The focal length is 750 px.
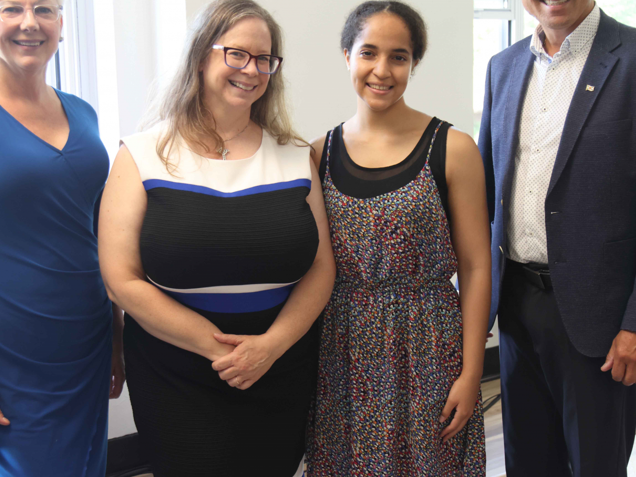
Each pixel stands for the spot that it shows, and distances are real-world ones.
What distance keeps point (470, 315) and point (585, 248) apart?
12.0 inches

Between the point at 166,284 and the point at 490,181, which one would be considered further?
the point at 490,181

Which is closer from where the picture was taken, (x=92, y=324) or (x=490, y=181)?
(x=92, y=324)

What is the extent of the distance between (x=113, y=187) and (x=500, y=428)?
2.37m

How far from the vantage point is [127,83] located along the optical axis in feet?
9.48

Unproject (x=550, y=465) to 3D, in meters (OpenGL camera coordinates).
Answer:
(0.60, -0.59, -1.95)

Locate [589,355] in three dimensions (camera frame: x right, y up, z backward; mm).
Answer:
(630, -272, -1754)

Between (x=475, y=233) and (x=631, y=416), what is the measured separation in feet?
2.03

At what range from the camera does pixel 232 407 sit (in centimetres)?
160

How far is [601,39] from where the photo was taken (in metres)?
1.77

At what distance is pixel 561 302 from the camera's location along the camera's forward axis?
1.77 m

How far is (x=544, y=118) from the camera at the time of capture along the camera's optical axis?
1.81 metres

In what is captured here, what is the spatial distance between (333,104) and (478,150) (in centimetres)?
159

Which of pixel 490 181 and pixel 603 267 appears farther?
pixel 490 181

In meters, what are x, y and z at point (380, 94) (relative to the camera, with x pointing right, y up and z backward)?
(0.14, 0.32, -1.66)

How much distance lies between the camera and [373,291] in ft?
5.53

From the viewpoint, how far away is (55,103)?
1702 mm

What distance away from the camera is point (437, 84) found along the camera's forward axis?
3.53 m

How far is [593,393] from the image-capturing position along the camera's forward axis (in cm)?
178

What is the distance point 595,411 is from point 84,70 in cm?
227

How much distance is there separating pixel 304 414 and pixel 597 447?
701 mm
